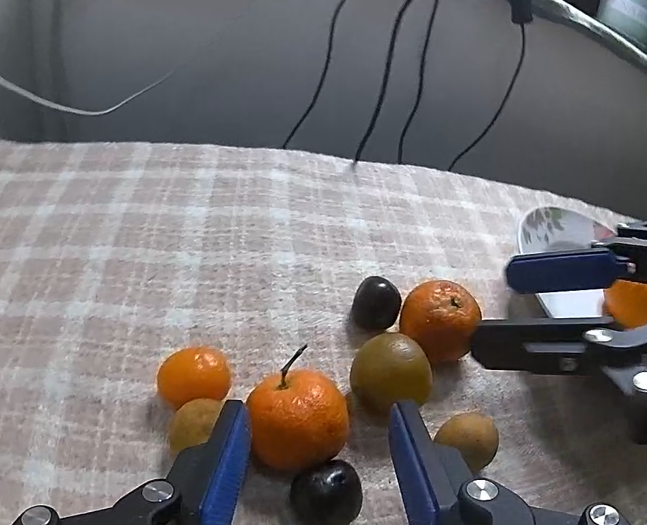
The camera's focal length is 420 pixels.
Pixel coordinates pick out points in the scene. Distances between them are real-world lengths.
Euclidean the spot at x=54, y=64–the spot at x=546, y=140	0.60 m.
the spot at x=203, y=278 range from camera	0.20 m.
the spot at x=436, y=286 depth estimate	0.19 m.
